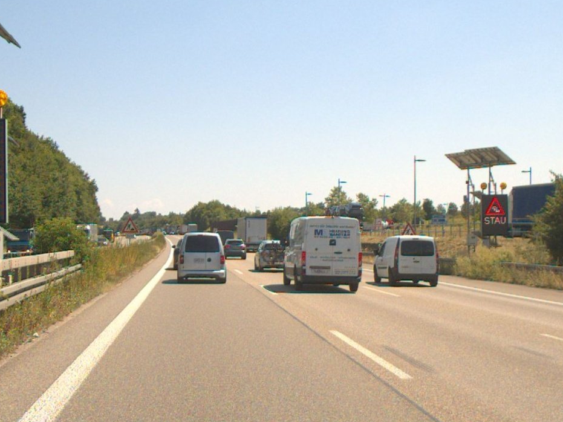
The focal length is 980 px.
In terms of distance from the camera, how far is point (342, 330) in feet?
58.2

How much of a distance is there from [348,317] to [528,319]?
12.3 ft

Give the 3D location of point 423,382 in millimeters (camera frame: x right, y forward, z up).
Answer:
(1613, 11204, -1864)

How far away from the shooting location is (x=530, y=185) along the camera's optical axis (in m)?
74.8

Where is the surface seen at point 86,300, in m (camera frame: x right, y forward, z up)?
(-4.75, 23.57, -2.09)

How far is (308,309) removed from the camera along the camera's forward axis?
2316cm

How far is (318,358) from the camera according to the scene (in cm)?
1336

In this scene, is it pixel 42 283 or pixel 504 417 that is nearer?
pixel 504 417

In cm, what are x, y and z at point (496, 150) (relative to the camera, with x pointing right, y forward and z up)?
(1109, 5154, 295)

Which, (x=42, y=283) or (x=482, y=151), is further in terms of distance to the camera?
(x=482, y=151)

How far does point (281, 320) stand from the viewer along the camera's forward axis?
19.8m

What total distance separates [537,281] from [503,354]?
80.2ft

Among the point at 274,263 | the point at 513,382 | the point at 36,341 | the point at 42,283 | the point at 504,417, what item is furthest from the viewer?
the point at 274,263

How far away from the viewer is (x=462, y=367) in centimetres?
1267

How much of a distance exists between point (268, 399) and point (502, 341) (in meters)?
7.61

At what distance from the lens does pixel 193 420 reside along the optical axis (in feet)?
28.1

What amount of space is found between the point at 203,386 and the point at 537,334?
898 centimetres

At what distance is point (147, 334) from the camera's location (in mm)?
16402

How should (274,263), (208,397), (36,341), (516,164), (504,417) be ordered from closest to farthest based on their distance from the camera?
1. (504,417)
2. (208,397)
3. (36,341)
4. (274,263)
5. (516,164)

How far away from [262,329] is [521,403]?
8.28 meters

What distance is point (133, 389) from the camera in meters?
10.3

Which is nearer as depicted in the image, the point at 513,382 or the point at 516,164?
the point at 513,382

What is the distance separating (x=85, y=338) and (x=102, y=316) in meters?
4.18
